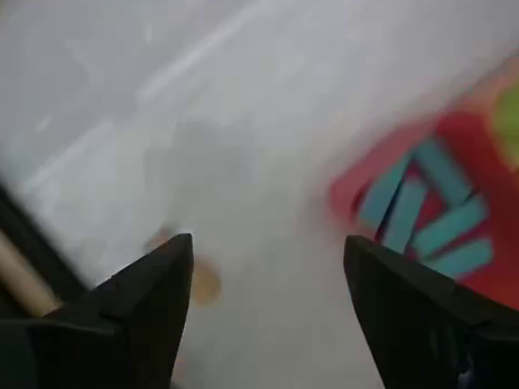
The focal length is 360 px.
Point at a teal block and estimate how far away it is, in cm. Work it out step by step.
Location: (464, 216)
Opposite edges: (415, 248), (484, 204)
Span in the image = √((484 - 415)² + (248 - 204)²) = 82 px
Real span ≈ 7.6 cm
Distance from the camera = focal length · real span / span in the image = 360 · 7.6 / 82 = 33.4 cm
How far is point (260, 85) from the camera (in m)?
0.320
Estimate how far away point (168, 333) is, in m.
0.084
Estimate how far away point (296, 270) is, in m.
0.345
